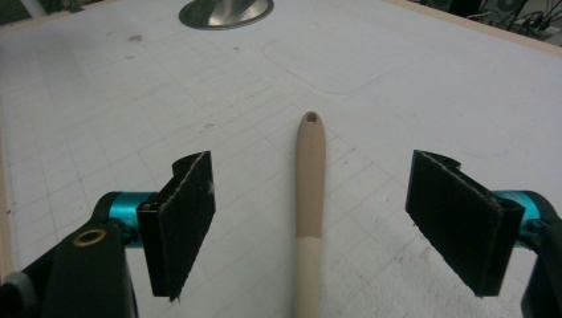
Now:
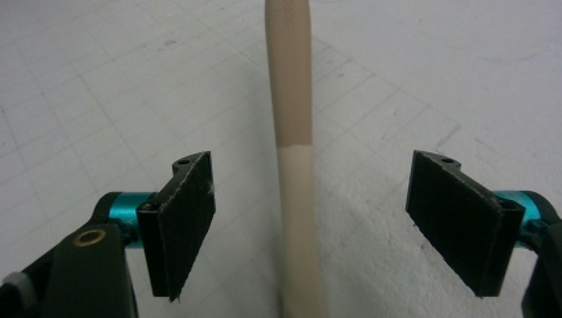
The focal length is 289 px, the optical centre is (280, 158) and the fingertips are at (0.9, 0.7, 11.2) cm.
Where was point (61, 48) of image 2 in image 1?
[124, 126]
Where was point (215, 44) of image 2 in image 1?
[245, 129]
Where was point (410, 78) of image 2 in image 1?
[402, 168]
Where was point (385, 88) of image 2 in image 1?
[380, 176]
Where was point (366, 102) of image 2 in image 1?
[364, 188]
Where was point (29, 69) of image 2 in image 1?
[100, 144]
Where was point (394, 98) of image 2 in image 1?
[387, 186]
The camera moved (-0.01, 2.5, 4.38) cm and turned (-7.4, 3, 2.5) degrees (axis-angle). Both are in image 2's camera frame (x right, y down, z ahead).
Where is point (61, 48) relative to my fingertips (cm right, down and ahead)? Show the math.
Same point in image 1: (124, 126)
Lens distortion: small
With the camera's turn undone = (124, 126) rotated by (7.4, -3, -2.5) degrees = (98, 93)
Disparity in y = 93 - 48 = 45 px
Pixels from centre = 93 - 158 = -65 px
Depth = (focal length * move down - pixels from centre * move ahead) / disparity = (289 * 2.5 - (-65) * 4.38) / 45 = (722.5 - (-284.7)) / 45 = 1007.2 / 45 = 22.4 cm
Right of the camera ≈ -17.2 cm
Down from the camera ≈ -8.6 cm
Offset = (right, down, depth) - fingertips = (-17.2, -8.6, 22.4) - (0.9, 0.7, 11.2) = (-18.1, -9.3, 11.2) cm
Between the fingers? no
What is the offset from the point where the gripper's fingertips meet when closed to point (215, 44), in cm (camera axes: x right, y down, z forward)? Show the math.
Same point in image 1: (245, 129)
Lens distortion: small
With the camera's turn undone = (245, 129) rotated by (7.4, -3, -2.5) degrees = (226, 92)
Disparity in y = 92 - 44 = 48 px
Pixels from centre = 92 - 158 = -66 px
Depth = (focal length * move down - pixels from centre * move ahead) / disparity = (289 * 2.5 - (-66) * 4.38) / 48 = (722.5 - (-289.08)) / 48 = 1011.58 / 48 = 21.1 cm
Right of the camera = (x - centre x) * depth / focal length = (215 - 280) * 21.1 / 289 = -4.7 cm
Down from the camera = (y - centre y) * depth / focal length = (44 - 158) * 21.1 / 289 = -8.3 cm
Offset = (right, down, depth) - fingertips = (-4.7, -8.3, 21.1) - (0.9, 0.7, 11.2) = (-5.6, -9.0, 9.9) cm
Between the fingers? no
